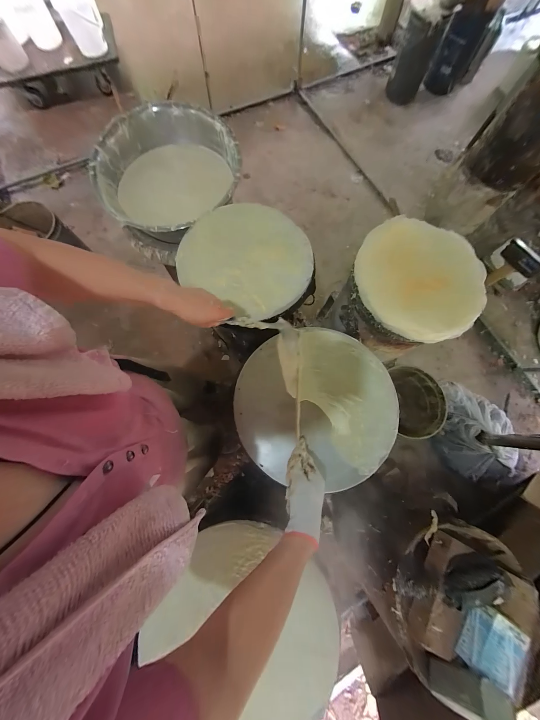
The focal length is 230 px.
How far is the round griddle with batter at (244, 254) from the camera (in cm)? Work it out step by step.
Endpoints: (175, 261), (314, 261)
Real span ≈ 39.9 cm
Apparent span = 314 − 175 = 139 px
Depth = focal length × real span / apparent span = 230 × 39.9 / 139 = 66.0 cm
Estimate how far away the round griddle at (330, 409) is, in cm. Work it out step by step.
Endpoints: (328, 329), (328, 493)
Real span ≈ 40.0 cm
Apparent span = 493 − 329 = 164 px
Depth = focal length × real span / apparent span = 230 × 40.0 / 164 = 56.1 cm
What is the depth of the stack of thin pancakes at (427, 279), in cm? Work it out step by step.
Endpoints: (352, 275), (486, 275)
Real span ≈ 39.3 cm
Apparent span = 486 − 352 = 134 px
Depth = focal length × real span / apparent span = 230 × 39.3 / 134 = 67.5 cm
